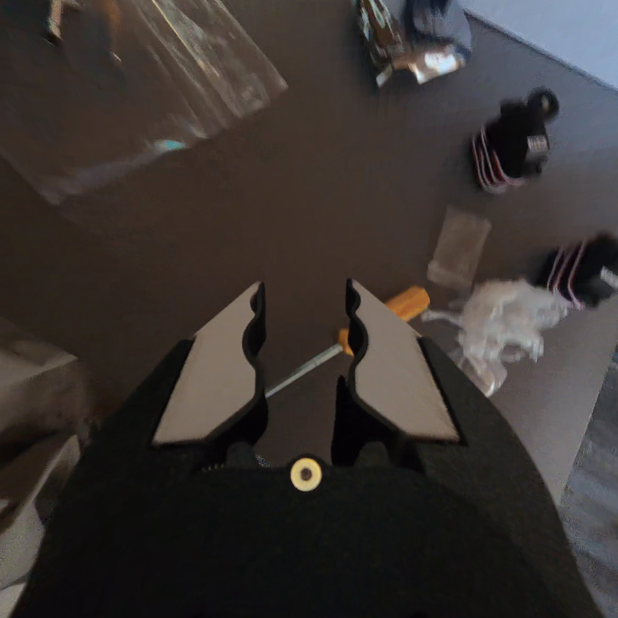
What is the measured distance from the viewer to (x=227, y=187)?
17.3cm

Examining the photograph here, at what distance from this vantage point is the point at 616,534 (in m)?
1.105

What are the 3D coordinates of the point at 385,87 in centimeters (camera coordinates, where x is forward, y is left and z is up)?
(20.0, -5.9, 17.2)

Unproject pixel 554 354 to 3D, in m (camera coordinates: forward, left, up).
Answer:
(0.205, -0.194, -0.036)

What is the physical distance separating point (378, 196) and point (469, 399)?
0.162 metres

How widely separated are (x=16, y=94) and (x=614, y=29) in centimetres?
43.0

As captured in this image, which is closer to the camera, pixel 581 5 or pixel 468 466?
pixel 468 466

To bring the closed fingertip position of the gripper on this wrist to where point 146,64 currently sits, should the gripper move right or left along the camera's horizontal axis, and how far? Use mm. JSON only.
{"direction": "left", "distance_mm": 106}

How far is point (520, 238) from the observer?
20.9 cm

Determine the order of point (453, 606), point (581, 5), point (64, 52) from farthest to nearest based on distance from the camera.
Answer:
point (581, 5) → point (64, 52) → point (453, 606)

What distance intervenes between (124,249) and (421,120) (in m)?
0.235

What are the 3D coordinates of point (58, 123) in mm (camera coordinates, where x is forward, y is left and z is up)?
(158, 153, 113)

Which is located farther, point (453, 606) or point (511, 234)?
point (511, 234)

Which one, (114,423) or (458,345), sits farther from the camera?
(458,345)

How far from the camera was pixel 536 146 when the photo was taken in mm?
171

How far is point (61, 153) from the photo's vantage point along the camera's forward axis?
157 millimetres

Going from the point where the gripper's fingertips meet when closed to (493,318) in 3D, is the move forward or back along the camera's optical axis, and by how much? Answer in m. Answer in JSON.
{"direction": "forward", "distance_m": 0.019}

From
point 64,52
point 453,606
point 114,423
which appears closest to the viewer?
point 453,606

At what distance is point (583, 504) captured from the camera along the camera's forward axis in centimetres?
108.7

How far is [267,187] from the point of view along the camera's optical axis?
0.178m

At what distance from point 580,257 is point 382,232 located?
0.465 feet

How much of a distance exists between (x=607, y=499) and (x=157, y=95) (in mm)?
1922

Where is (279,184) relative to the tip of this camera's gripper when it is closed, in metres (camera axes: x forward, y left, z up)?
(0.027, 0.020, 0.071)

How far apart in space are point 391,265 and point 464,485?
0.154 meters

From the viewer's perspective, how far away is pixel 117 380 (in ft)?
0.499

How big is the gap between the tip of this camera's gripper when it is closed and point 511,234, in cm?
17.8

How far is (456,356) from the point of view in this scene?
0.187 metres
